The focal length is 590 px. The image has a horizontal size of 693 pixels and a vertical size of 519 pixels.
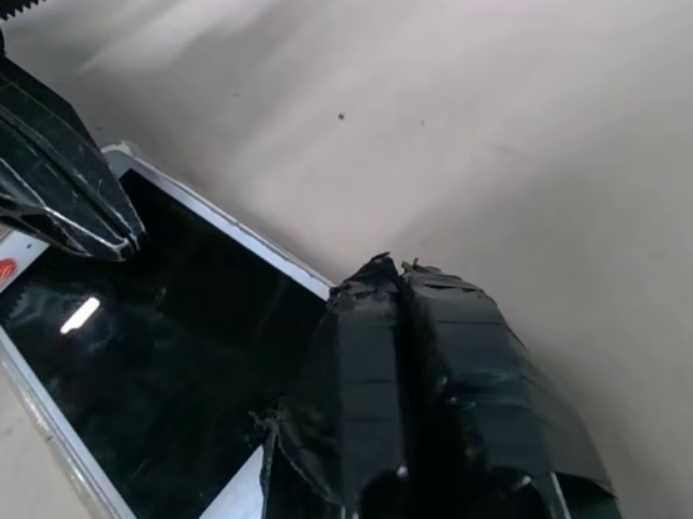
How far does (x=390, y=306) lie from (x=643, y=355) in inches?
2.02

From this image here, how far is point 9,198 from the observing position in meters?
0.118

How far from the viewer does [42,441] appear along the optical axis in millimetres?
126

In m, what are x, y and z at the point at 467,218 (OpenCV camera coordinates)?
(0.025, -0.009, 0.122)

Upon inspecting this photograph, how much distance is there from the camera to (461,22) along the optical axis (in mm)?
153

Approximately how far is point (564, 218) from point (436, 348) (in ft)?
0.195

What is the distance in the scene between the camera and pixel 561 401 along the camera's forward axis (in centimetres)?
6.6

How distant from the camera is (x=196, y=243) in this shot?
138mm

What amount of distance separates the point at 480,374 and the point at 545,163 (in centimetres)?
7.2

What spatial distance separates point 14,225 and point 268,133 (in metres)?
0.065

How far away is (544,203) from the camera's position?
0.118 m

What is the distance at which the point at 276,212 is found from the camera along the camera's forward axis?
138 millimetres

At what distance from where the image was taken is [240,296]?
126mm

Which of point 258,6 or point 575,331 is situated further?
point 258,6

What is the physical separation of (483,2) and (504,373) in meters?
0.122

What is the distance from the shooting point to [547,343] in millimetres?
106

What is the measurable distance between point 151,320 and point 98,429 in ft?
0.082

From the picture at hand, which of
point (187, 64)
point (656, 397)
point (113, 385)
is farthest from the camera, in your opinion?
point (187, 64)

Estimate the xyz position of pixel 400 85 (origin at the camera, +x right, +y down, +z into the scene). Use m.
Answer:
(0.014, -0.045, 0.148)

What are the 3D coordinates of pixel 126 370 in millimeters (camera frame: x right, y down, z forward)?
(-47, 24, 125)

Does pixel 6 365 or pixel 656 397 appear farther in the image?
pixel 6 365

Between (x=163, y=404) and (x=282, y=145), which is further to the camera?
(x=282, y=145)

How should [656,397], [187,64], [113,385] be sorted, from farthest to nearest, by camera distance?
[187,64] → [113,385] → [656,397]
